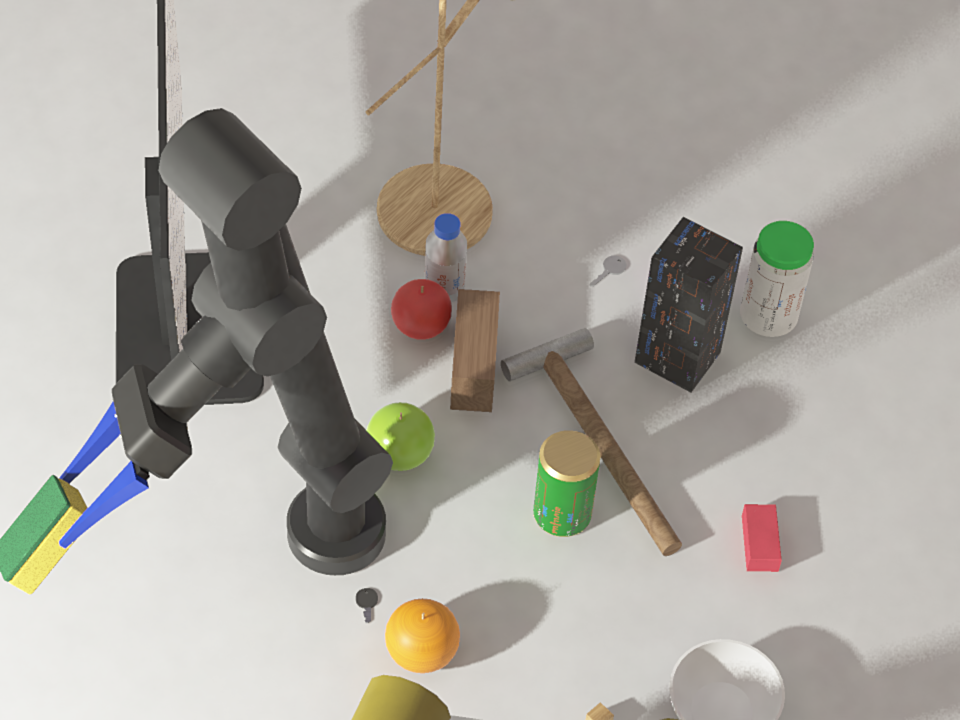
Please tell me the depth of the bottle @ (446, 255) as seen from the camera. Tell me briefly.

Close to 267 centimeters.

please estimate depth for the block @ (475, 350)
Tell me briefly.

About 263 centimeters.

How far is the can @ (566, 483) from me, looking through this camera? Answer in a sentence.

It's 247 centimeters away.

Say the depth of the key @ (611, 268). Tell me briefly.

Somewhere near 278 centimeters.

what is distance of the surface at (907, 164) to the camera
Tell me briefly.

291 centimeters.

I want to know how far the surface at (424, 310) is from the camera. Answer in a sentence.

The depth is 266 centimeters.

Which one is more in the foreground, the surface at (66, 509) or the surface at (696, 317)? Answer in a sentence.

The surface at (66, 509) is nearer the lens.

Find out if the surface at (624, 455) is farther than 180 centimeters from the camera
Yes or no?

yes

